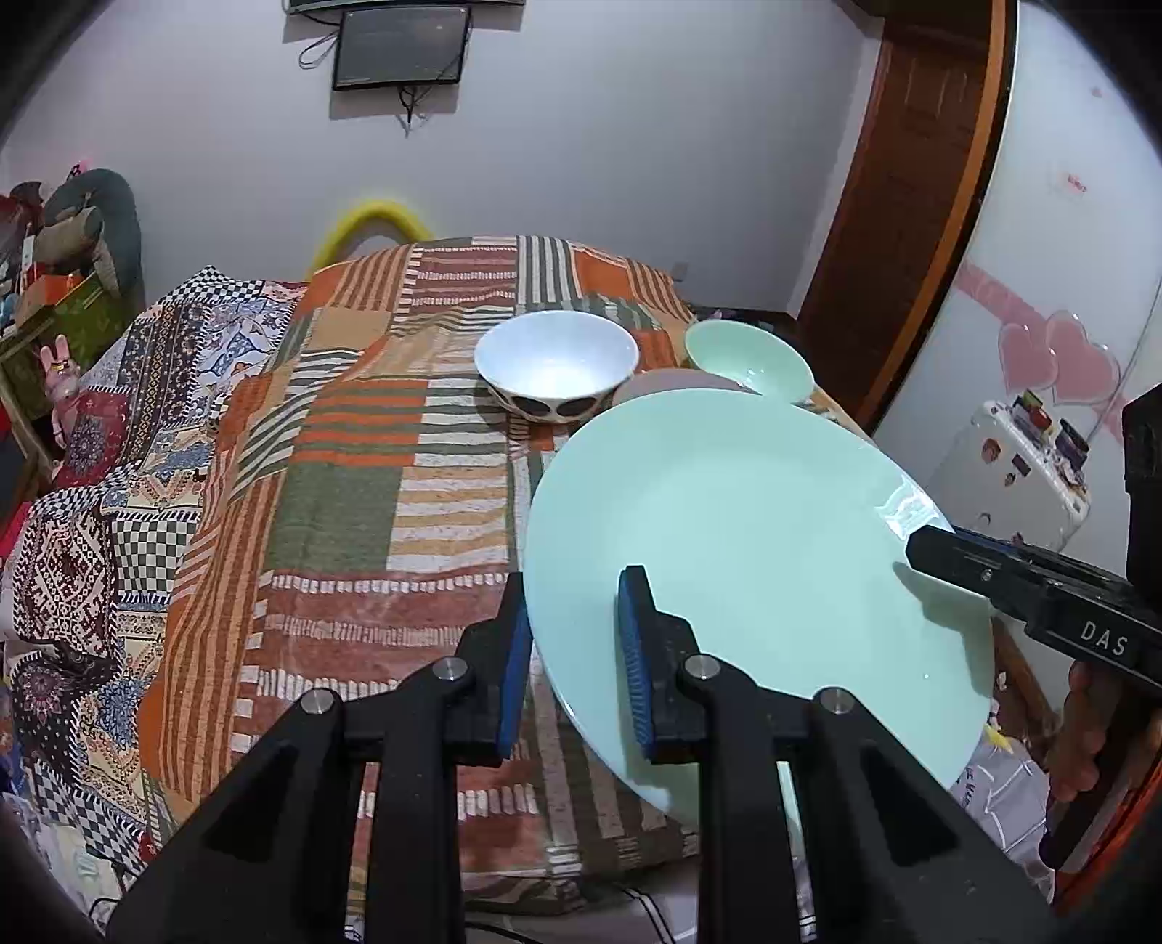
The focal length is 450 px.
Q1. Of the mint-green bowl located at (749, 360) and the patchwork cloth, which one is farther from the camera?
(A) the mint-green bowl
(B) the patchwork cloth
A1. A

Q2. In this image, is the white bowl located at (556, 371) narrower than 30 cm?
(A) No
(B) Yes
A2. B

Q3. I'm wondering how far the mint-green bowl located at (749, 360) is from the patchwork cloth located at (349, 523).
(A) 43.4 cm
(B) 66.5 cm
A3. A

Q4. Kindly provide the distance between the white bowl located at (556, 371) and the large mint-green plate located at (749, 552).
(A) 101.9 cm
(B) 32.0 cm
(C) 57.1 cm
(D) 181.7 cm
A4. B

